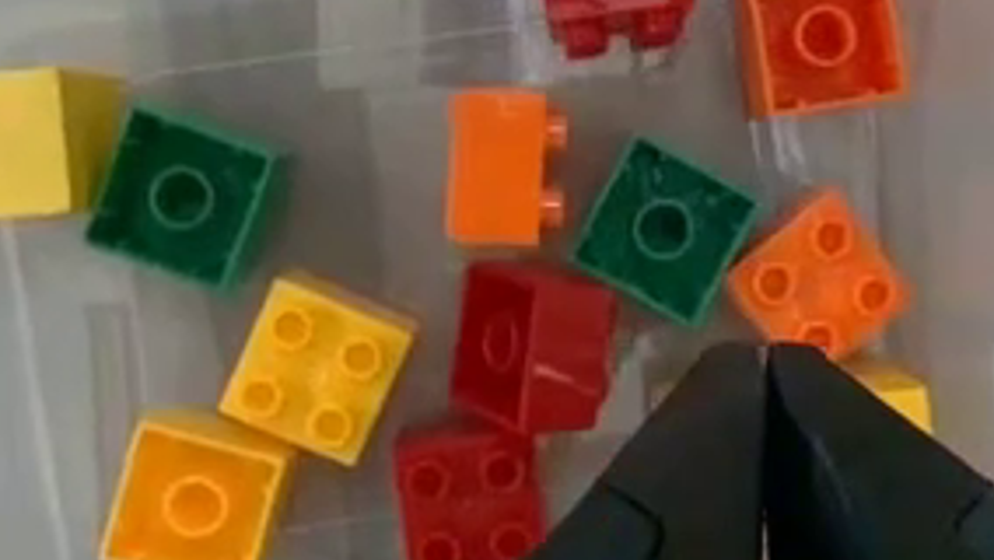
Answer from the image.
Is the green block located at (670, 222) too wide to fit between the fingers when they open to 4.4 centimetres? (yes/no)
no
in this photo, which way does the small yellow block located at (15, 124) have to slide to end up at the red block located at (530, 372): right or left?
right
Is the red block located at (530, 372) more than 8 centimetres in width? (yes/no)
no
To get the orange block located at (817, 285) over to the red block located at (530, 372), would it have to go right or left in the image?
left
